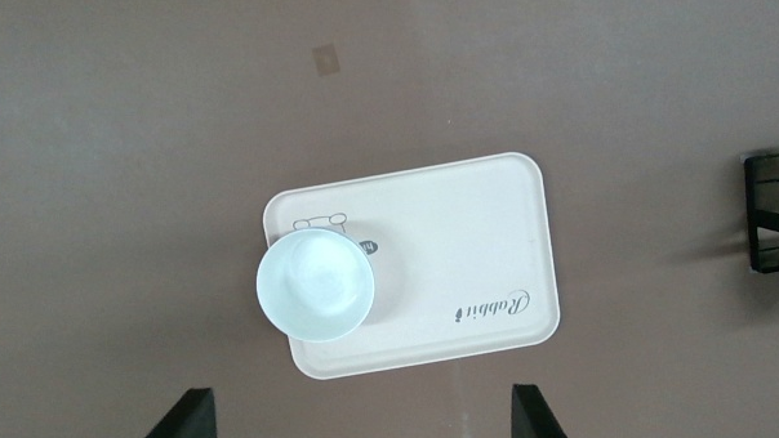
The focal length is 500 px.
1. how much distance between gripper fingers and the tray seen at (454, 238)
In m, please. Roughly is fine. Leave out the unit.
0.40
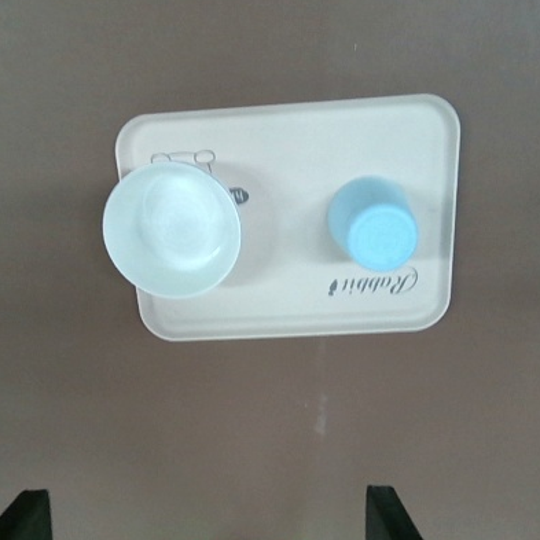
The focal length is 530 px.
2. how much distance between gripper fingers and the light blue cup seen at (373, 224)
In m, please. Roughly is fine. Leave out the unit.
0.28
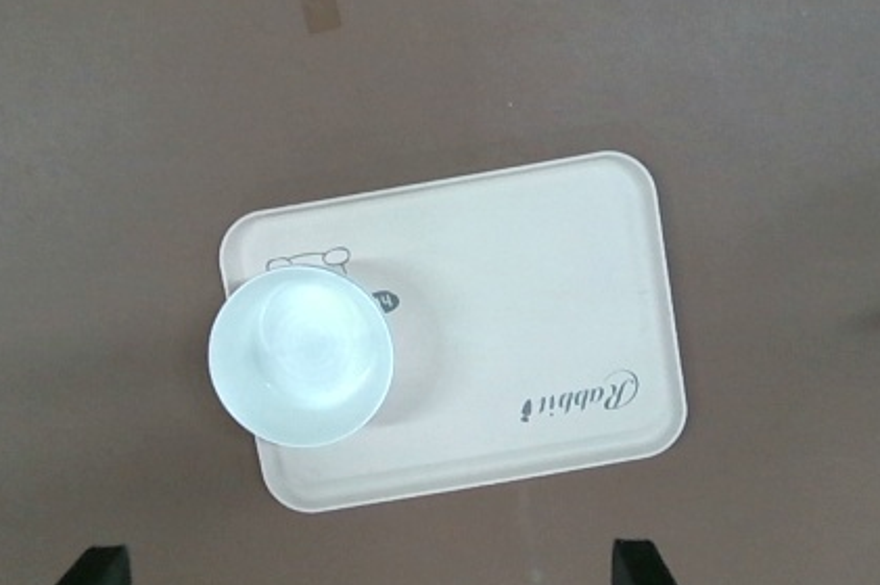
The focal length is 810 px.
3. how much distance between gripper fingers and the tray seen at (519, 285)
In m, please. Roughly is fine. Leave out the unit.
0.42
